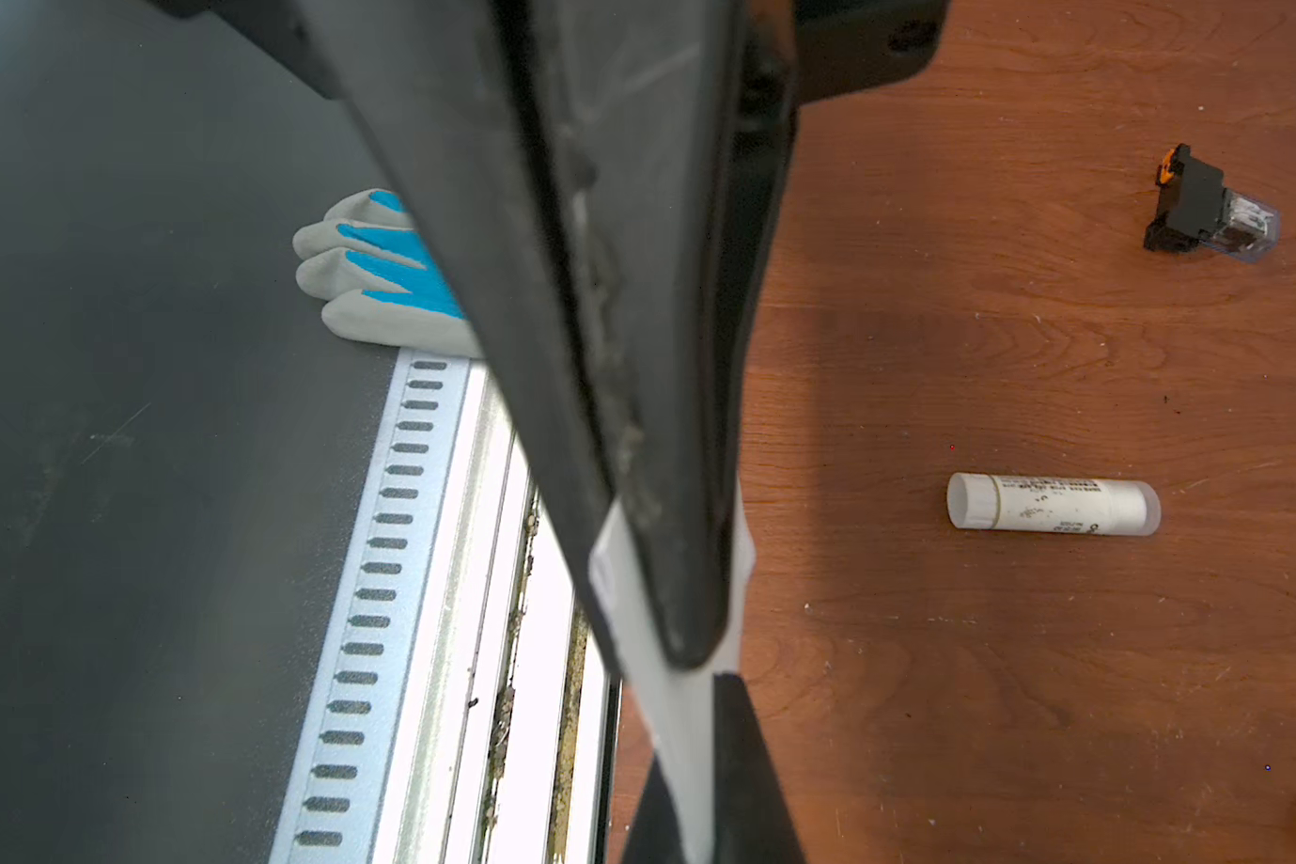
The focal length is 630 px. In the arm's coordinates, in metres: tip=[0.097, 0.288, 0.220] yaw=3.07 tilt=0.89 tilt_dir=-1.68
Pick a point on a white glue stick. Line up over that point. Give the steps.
White glue stick: at (1111, 508)
Spot straight below the gripper: (681, 675)
Error right in the picture ~ 0.212 m
Error up in the picture ~ 0.067 m
Picture right, in the arm's axes = (cos(yaw), sin(yaw)) = (cos(3.07), sin(3.07)) = (-0.997, 0.072)
Picture up, in the arm's axes = (-sin(yaw), cos(yaw)) = (-0.072, -0.997)
Move = error right * picture right + error up * picture up = 0.212 * (-0.997, 0.072) + 0.067 * (-0.072, -0.997) = (-0.216, -0.052) m
New position = tip + move = (0.097, 0.288) + (-0.216, -0.052) = (-0.119, 0.236) m
Length of the move = sqrt((-0.216)**2 + (-0.052)**2) = 0.222 m
Already lined up (within 0.02 m)? 0.222 >= 0.02, so no
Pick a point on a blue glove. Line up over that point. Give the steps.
Blue glove: at (371, 273)
Spot straight below the gripper: (681, 675)
Error right in the picture ~ -0.165 m
Error up in the picture ~ 0.183 m
Picture right, in the arm's axes = (cos(yaw), sin(yaw)) = (cos(3.07), sin(3.07)) = (-0.997, 0.072)
Picture up, in the arm's axes = (-sin(yaw), cos(yaw)) = (-0.072, -0.997)
Move = error right * picture right + error up * picture up = -0.165 * (-0.997, 0.072) + 0.183 * (-0.072, -0.997) = (0.151, -0.194) m
New position = tip + move = (0.097, 0.288) + (0.151, -0.194) = (0.248, 0.094) m
Length of the move = sqrt(0.151**2 + (-0.194)**2) = 0.246 m
Already lined up (within 0.02 m)? 0.246 >= 0.02, so no
